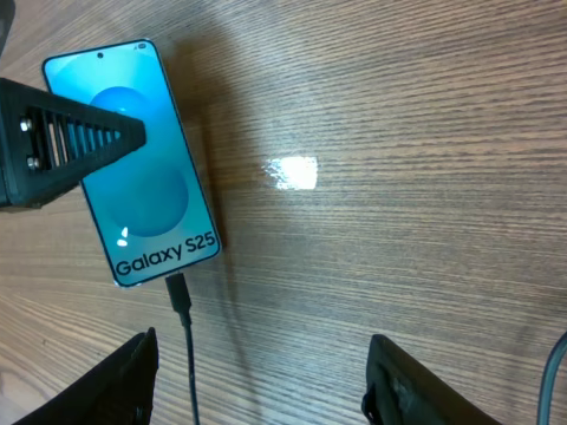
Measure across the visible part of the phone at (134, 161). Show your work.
Physical span ~ 14.0 cm
Edges: (95, 48), (172, 270)
Span in pixels = sqrt((172 - 95)**2 + (270 - 48)**2) = 235 px
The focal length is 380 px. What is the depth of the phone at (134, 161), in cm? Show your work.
Depth = focal length * physical span / span in pixels = 380 * 14.0 / 235 = 22.6 cm
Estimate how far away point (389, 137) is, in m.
0.187
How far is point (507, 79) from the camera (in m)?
0.157
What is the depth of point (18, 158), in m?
0.194
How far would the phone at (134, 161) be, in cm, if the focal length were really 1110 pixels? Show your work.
Depth = focal length * physical span / span in pixels = 1110 * 14.0 / 235 = 66.1 cm
